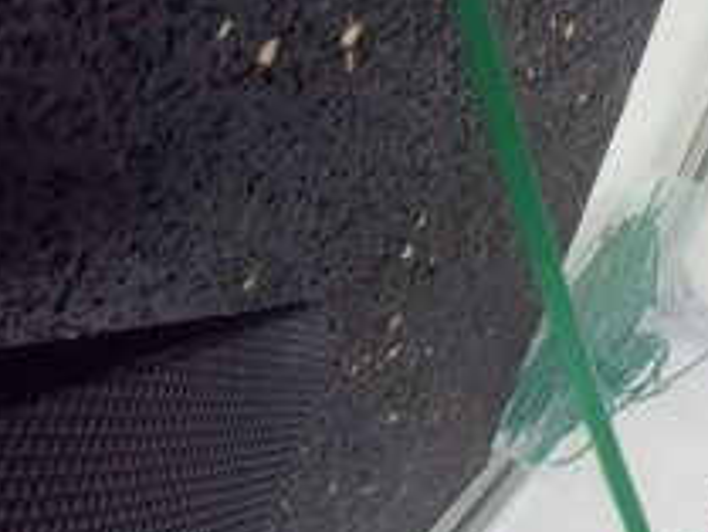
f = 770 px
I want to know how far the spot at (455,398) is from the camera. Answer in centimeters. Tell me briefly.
From where the picture was taken, the spot at (455,398) is about 37.0 cm away.
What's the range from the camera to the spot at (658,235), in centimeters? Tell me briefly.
The camera is separated from the spot at (658,235) by 53.1 cm.
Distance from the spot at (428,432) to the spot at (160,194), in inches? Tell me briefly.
The spot at (160,194) and the spot at (428,432) sit about 10.3 in from each other.
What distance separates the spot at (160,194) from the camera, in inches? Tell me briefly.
The spot at (160,194) lies at roughly 4.9 in from the camera.
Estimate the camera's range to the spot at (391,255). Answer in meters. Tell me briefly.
The spot at (391,255) is at a depth of 0.213 m.
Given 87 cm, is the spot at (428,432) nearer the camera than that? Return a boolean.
true
